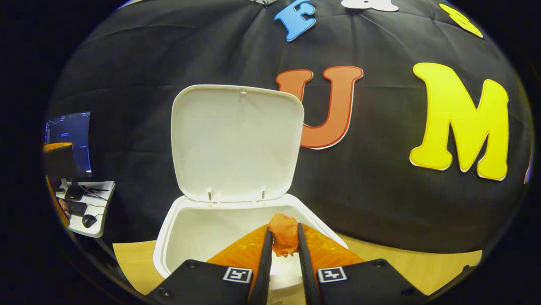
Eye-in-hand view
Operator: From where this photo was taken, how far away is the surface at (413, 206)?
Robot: 11.1 inches
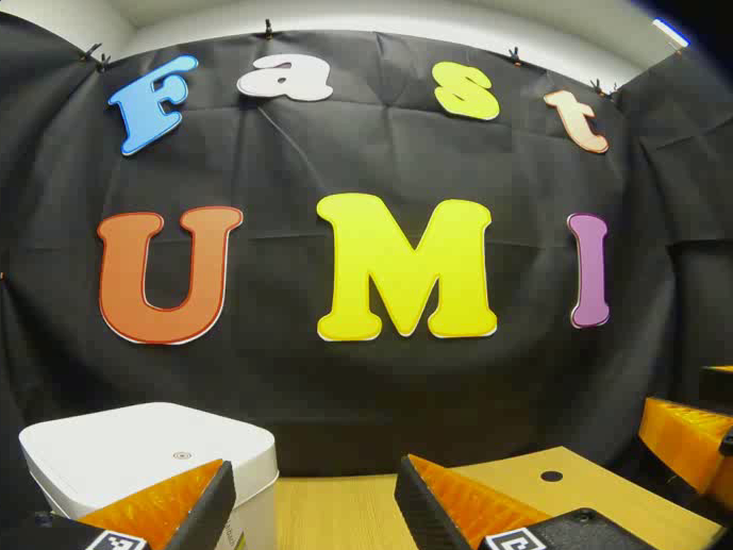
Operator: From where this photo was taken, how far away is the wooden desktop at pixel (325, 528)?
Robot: 15.2 inches
